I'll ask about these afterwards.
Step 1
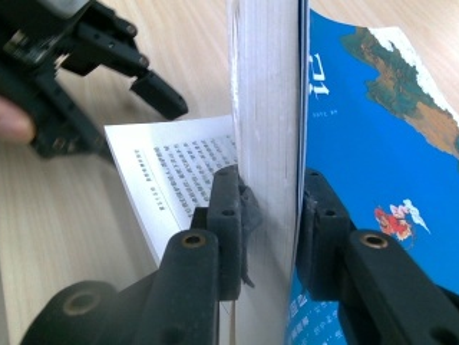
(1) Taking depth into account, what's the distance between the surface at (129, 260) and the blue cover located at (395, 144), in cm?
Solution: 22.3 centimeters
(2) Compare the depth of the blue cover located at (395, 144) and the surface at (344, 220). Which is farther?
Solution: The blue cover located at (395, 144)
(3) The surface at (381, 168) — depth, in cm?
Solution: 24.3 centimeters
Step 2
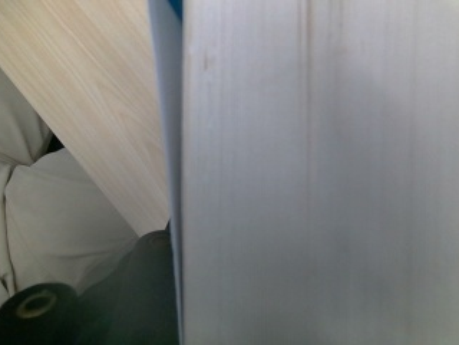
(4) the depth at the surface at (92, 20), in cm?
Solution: 33.4 centimeters
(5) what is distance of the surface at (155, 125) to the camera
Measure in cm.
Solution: 33.1 centimeters
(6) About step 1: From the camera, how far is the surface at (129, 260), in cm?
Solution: 20.6 centimeters
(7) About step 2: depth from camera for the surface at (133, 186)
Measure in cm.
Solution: 33.5 centimeters
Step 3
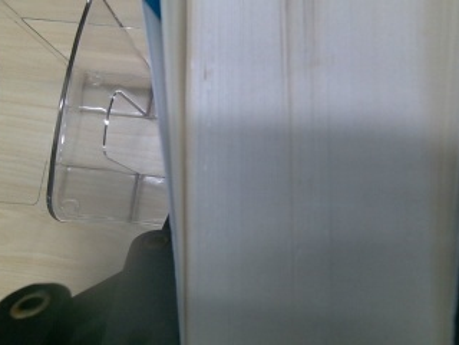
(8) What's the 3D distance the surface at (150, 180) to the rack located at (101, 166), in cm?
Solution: 5.0 centimeters
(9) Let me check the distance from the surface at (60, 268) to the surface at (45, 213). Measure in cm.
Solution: 5.3 centimeters
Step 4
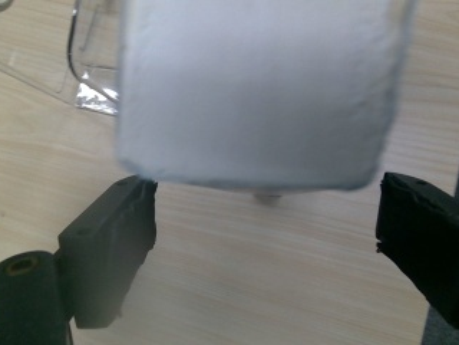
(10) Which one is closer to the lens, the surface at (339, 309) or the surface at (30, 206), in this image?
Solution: The surface at (339, 309)
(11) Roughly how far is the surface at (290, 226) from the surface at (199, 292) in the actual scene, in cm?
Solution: 9.8 centimeters
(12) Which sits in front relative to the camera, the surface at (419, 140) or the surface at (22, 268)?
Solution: The surface at (22, 268)
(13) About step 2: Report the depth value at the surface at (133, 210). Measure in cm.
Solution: 33.6 centimeters
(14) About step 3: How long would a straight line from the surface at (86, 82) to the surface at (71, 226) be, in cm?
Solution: 14.0 centimeters
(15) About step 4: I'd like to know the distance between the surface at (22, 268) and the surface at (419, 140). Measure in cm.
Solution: 28.8 centimeters
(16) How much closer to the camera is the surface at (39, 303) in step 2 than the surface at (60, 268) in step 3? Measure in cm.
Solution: 22.6 centimeters
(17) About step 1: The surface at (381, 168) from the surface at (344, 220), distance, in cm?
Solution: 19.2 centimeters
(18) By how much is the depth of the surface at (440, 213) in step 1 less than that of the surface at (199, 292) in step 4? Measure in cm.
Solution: 4.6 centimeters
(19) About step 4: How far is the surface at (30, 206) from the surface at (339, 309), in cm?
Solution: 29.9 centimeters
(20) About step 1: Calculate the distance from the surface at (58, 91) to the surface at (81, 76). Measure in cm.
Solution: 10.9 centimeters
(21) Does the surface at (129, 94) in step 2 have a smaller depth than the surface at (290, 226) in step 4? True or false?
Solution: False
